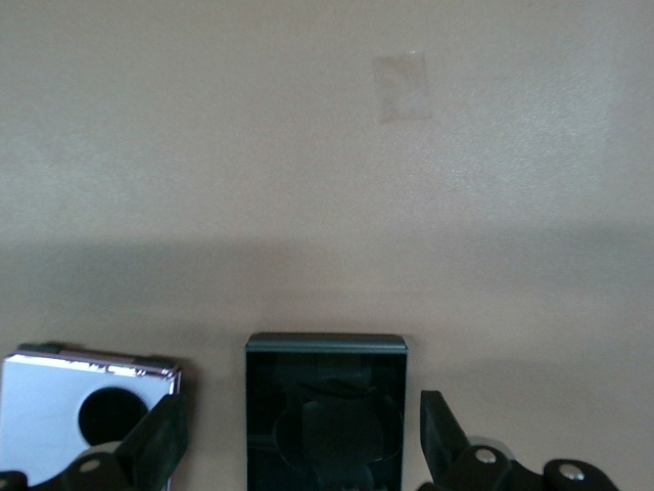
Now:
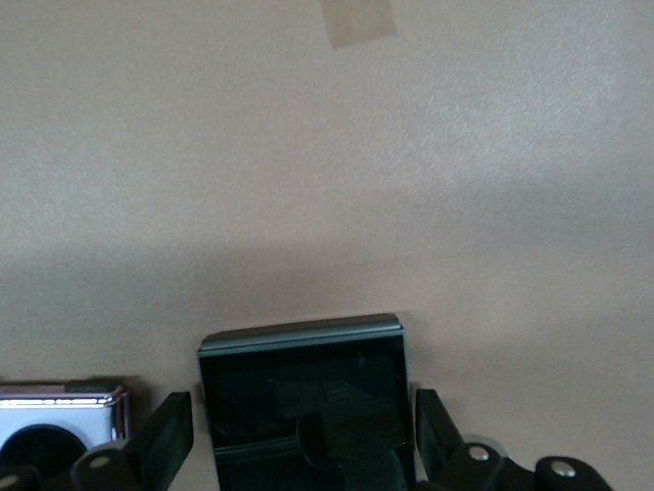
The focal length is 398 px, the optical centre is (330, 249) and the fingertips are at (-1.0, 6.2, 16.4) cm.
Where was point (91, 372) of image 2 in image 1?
[153, 351]
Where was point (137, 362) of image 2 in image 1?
[191, 347]
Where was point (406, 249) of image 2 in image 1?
[417, 286]
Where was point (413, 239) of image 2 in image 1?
[423, 279]
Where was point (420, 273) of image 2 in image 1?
[425, 306]
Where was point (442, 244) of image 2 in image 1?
[446, 286]
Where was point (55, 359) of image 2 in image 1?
[126, 336]
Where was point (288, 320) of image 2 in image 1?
[317, 330]
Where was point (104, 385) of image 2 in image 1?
[164, 362]
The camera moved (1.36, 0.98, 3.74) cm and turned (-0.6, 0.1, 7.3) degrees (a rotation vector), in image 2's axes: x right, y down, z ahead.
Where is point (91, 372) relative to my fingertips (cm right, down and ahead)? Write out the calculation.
Match in image 1: (153, 351)
Lens distortion: small
With the camera's turn undone = (153, 351) rotated by (0.6, -0.1, -7.3) degrees = (167, 368)
Parallax in x = 167 - 91 = 76 px
Pixels from centre = 167 - 330 = -163 px
Depth = (focal length * move right - pixels from centre * move ahead) / parallax = (398 * 1.36 - (-163) * 3.74) / 76 = (541.28 - (-609.62)) / 76 = 1150.9 / 76 = 15.1 cm
Right of the camera = (x - centre x) * depth / focal length = (91 - 330) * 15.1 / 398 = -9.1 cm
Down from the camera = (y - centre y) * depth / focal length = (372 - 249) * 15.1 / 398 = 4.7 cm
From the fingertips = (right, down, depth) - fingertips = (-9.1, 4.7, 15.1) - (-1.0, 6.2, 16.4) = (-8.1, -1.5, -1.3) cm
Between the fingers? no
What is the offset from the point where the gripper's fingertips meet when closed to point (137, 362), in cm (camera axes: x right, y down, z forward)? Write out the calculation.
Match in image 1: (191, 347)
Lens distortion: small
With the camera's turn undone = (191, 347) rotated by (0.6, -0.1, -7.3) degrees = (204, 360)
Parallax in x = 204 - 137 = 67 px
Pixels from centre = 204 - 330 = -126 px
Depth = (focal length * move right - pixels from centre * move ahead) / parallax = (398 * 1.36 - (-126) * 3.74) / 67 = (541.28 - (-471.24)) / 67 = 1012.52 / 67 = 15.1 cm
Right of the camera = (x - centre x) * depth / focal length = (137 - 330) * 15.1 / 398 = -7.3 cm
Down from the camera = (y - centre y) * depth / focal length = (362 - 249) * 15.1 / 398 = 4.3 cm
From the fingertips = (right, down, depth) - fingertips = (-7.3, 4.3, 15.1) - (-1.0, 6.2, 16.4) = (-6.3, -1.9, -1.3) cm
Between the fingers? no
